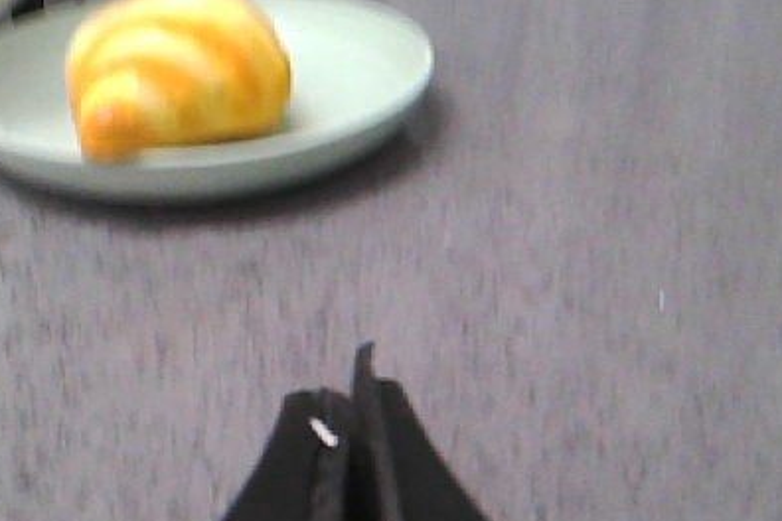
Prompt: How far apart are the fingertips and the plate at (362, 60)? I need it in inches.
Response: about 13.2 inches

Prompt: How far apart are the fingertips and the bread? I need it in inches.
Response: about 9.0 inches

